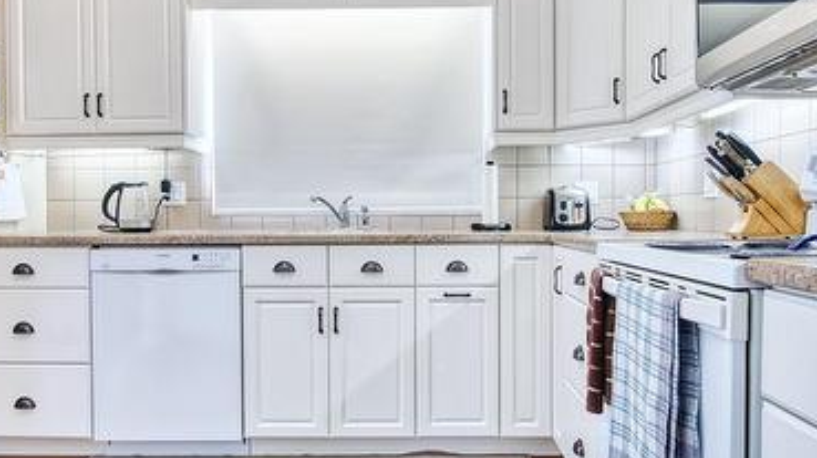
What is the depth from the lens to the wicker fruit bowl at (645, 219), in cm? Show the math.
Edge pixels: (621, 221), (677, 219)
Physical span across the view ≈ 23.5 cm
Span in the image = sqrt((677 - 621)^2 + (221 - 219)^2) = 56 px
Focal length ≈ 680 px
Depth = focal length * physical span / span in the image = 680 * 23.5 / 56 = 285.4 cm
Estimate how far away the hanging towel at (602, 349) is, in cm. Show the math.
Edge pixels: (601, 267), (599, 414)
Physical span across the view ≈ 36.7 cm
Span in the image = sqrt((601 - 599)^2 + (414 - 267)^2) = 147 px
Depth = focal length * physical span / span in the image = 680 * 36.7 / 147 = 169.8 cm
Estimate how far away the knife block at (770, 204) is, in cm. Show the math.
Edge pixels: (770, 160), (770, 238)
Physical span across the view ≈ 20.6 cm
Span in the image = 238 - 160 = 78 px
Depth = focal length * physical span / span in the image = 680 * 20.6 / 78 = 179.6 cm
